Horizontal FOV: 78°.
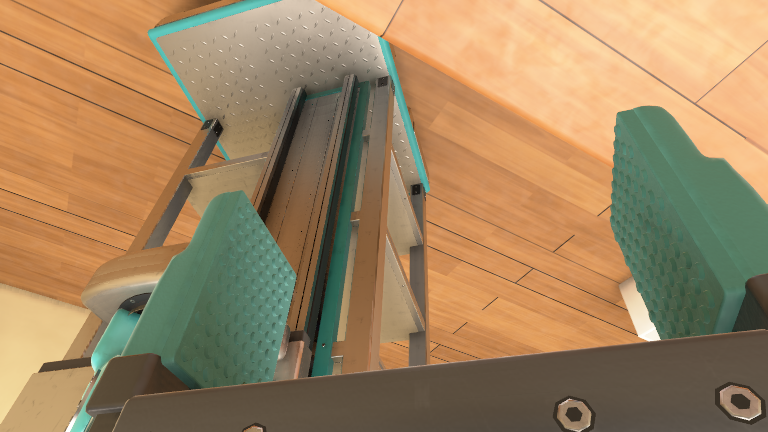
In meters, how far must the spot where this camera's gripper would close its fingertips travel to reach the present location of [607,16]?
0.492

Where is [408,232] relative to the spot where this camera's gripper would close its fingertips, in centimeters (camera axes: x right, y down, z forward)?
(4.9, 4.4, 106.2)

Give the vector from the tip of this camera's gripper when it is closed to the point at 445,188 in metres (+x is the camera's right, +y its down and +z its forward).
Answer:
(0.196, -0.091, 1.467)

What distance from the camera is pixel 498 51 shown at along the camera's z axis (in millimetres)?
542

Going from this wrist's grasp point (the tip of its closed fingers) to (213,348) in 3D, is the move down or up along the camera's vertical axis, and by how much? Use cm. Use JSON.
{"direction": "down", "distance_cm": 3.1}

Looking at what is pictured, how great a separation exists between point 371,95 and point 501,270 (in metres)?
0.979

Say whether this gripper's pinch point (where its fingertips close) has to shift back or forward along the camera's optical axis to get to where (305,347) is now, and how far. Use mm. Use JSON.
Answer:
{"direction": "forward", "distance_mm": 445}

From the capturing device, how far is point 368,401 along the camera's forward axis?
0.215 feet

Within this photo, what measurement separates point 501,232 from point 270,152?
1015 millimetres

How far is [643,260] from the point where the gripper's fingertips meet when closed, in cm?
5.4

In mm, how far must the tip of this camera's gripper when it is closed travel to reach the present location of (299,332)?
496

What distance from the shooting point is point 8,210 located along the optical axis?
1.767 metres

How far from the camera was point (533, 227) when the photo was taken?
1.704m

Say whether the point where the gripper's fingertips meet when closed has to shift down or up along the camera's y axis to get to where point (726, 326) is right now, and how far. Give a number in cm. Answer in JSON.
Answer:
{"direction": "down", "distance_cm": 2.0}

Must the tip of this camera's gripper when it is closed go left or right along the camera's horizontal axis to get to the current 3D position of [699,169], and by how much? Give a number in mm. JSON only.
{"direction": "right", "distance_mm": 46}

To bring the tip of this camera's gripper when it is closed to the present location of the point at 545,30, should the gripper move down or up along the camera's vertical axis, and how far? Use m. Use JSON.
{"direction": "up", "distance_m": 0.203}

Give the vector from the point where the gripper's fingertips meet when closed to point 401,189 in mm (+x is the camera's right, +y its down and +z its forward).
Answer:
(28, -59, 968)

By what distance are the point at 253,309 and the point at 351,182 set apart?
0.767 metres

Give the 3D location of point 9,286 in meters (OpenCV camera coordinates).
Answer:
(-1.659, 0.312, 2.092)

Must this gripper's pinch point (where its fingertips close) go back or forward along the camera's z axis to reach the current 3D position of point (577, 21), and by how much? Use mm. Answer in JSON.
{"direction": "forward", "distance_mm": 384}
